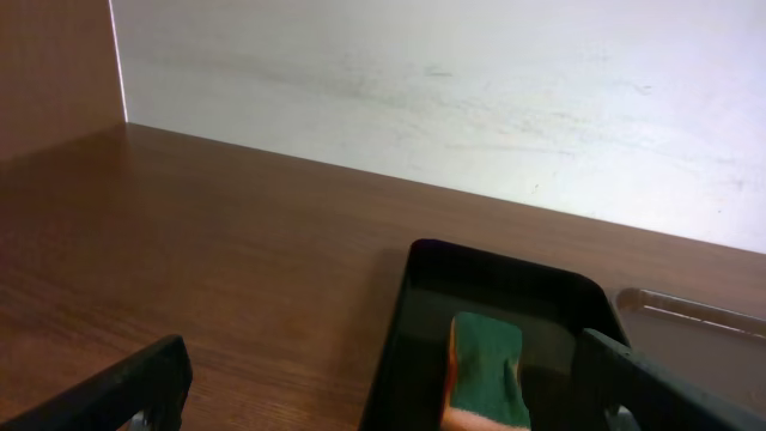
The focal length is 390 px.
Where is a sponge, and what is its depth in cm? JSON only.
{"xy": [485, 407], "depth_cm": 25.3}
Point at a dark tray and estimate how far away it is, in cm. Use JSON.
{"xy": [461, 279], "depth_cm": 40.6}
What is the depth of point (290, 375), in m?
0.285
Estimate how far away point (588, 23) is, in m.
0.493
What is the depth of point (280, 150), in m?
0.648
